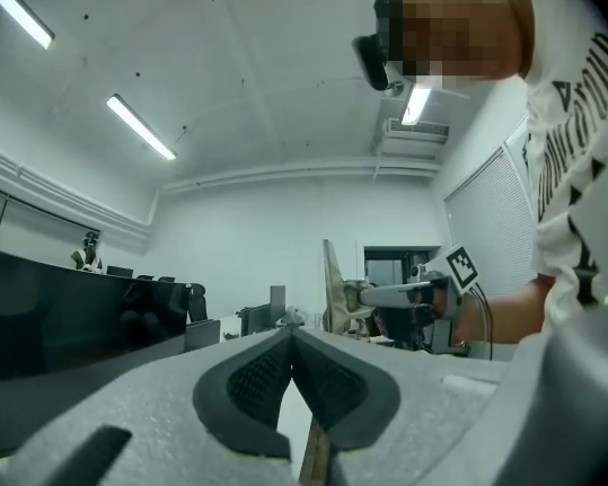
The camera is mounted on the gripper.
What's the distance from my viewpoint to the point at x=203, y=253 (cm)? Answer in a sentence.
The distance between the lens and the point at x=203, y=253 is 262.8 centimeters.
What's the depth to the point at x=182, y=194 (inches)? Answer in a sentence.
Looking through the camera, the point at x=182, y=194 is about 119.6 inches away.
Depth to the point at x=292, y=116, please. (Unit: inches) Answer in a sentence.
In camera coordinates, the point at x=292, y=116 has a depth of 84.2 inches.
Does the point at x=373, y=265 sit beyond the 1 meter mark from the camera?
Yes
